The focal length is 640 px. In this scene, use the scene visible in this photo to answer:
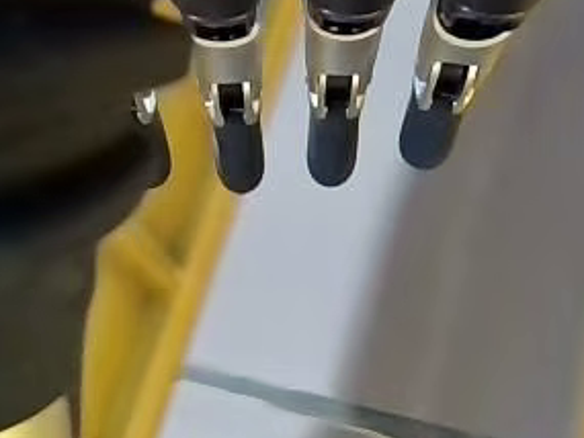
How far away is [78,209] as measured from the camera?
0.208 ft

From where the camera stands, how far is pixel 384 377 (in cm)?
82.0

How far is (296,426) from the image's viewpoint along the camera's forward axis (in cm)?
80.5

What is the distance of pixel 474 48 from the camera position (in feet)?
0.456

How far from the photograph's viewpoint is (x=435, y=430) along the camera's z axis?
0.772 m

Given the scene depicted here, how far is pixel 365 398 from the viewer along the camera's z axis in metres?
0.814

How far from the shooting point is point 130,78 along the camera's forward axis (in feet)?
0.210

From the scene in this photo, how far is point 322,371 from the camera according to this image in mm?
838

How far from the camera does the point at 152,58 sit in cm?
6.5
